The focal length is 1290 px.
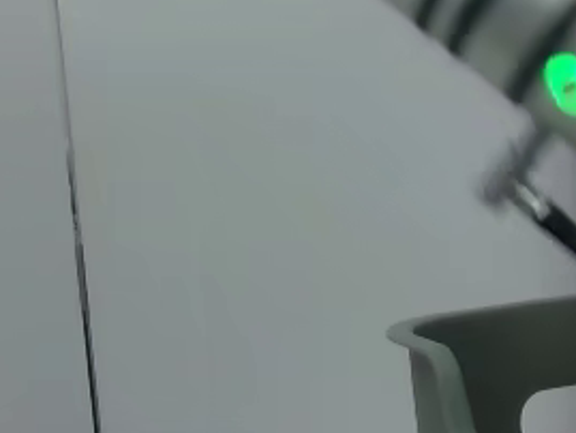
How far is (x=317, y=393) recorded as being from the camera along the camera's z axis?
2.999ft

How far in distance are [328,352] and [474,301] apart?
0.113m

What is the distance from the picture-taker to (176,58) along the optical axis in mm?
866

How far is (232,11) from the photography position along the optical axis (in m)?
0.873

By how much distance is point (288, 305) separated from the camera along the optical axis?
903 mm

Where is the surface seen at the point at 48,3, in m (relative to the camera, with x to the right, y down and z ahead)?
(-0.156, -0.139, 0.838)

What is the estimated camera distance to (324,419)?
3.008 feet

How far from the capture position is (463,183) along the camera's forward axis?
3.050 ft

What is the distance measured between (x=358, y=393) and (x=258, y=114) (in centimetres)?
21.0

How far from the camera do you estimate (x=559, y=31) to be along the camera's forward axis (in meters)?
0.420

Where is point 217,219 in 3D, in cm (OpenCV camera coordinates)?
(-4.8, 0.2, 88.4)

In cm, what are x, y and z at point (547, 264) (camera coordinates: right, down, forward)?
(18.5, 3.5, 95.3)

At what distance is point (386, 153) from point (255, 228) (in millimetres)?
107

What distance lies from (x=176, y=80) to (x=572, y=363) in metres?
0.390

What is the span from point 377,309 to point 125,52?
0.831 ft

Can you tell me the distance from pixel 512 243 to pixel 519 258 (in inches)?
0.48

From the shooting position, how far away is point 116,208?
86.4cm

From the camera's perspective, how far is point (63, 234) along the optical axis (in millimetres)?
855
